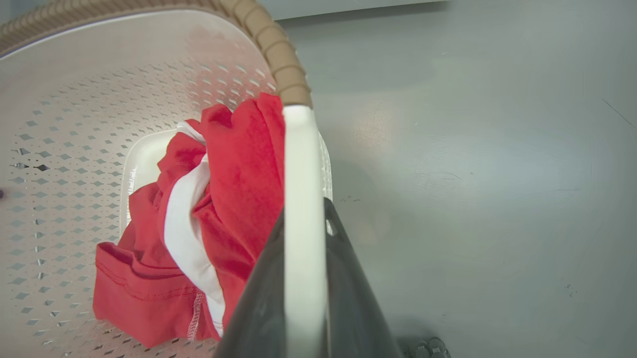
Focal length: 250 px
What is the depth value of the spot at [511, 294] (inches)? Approx. 13.4 in
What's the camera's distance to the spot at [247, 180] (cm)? Approx. 14.4 cm
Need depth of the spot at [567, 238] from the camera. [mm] Approx. 328 mm
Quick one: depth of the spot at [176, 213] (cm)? Approx. 15.7 cm
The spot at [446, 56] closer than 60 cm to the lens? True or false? True
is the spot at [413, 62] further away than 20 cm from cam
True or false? True
